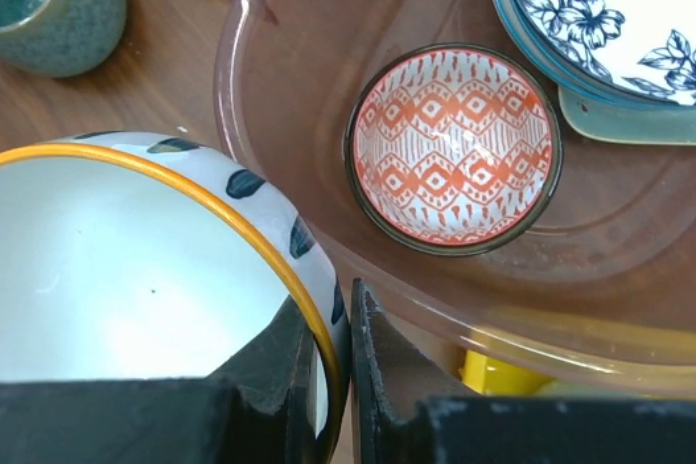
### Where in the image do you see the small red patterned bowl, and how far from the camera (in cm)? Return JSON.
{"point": [454, 150], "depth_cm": 35}

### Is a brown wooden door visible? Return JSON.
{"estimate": false}

